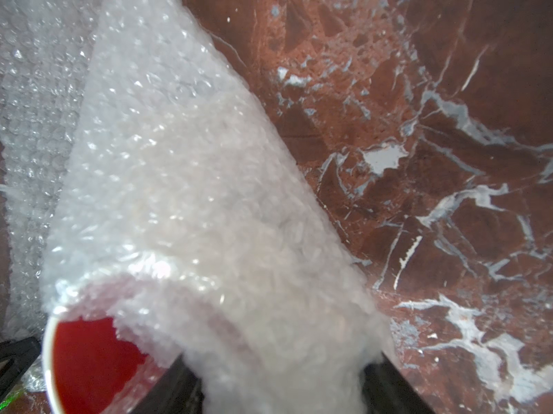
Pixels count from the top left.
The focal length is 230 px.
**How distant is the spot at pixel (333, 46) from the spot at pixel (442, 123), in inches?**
2.7

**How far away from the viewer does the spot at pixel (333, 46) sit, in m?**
0.124

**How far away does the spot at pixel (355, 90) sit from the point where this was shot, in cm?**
12.4

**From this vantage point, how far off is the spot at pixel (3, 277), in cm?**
18.4

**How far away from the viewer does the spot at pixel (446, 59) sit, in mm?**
114

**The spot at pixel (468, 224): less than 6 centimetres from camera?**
no

